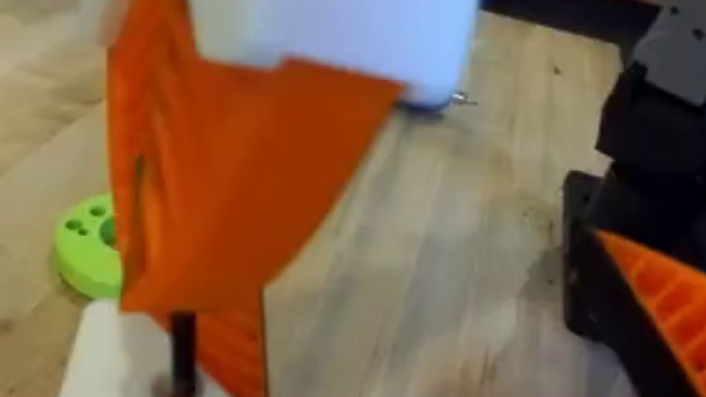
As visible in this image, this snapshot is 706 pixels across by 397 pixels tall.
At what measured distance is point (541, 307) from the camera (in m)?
0.456

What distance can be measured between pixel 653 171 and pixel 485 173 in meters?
0.168

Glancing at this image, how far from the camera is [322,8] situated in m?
0.070

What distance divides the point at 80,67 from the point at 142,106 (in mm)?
530

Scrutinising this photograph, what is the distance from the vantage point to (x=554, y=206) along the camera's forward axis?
56.6cm

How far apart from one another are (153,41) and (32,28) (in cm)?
61.1

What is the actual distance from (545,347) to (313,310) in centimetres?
14.3

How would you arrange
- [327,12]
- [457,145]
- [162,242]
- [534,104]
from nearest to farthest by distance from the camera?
1. [327,12]
2. [162,242]
3. [457,145]
4. [534,104]

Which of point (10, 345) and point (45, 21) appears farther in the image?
point (45, 21)

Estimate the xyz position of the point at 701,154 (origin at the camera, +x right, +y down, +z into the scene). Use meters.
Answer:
(0.195, -0.024, 0.414)

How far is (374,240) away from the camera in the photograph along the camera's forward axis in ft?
1.562

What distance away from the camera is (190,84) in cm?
9.2

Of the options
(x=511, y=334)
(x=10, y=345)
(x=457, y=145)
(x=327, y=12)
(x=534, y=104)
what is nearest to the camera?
(x=327, y=12)

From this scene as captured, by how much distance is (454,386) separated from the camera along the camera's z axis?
0.381 metres

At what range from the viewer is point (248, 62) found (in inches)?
2.80

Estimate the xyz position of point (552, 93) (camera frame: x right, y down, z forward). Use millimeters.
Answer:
(209, -111, 761)

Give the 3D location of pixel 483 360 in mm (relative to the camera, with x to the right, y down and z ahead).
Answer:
(75, 95, 403)

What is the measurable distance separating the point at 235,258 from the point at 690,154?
38.7 cm

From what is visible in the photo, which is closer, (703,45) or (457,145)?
(703,45)

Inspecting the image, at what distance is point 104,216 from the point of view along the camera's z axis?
0.397 meters

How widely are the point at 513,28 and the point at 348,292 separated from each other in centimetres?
60.5

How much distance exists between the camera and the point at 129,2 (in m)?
0.121
